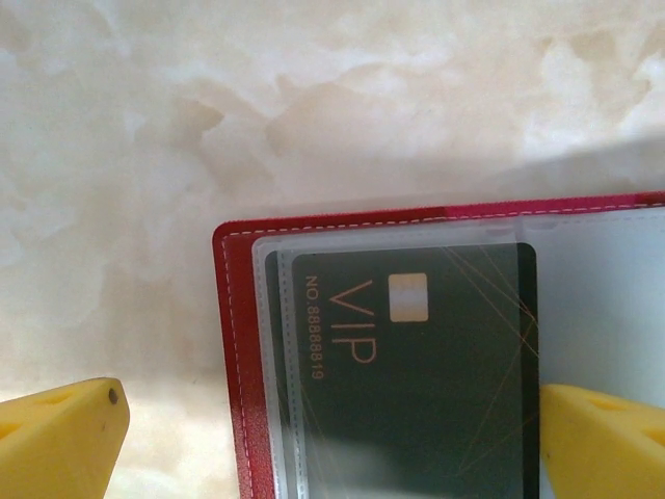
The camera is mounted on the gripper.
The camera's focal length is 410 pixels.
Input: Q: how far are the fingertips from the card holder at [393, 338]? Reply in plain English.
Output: Measured from the fingertips, the card holder at [393, 338] is 2.1 centimeters away.
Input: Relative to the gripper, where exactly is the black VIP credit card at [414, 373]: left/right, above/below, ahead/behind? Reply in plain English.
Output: The gripper-frame move from the fingertips to the black VIP credit card at [414, 373] is 2.0 centimeters to the right, 0.5 centimeters up and 0.4 centimeters forward.
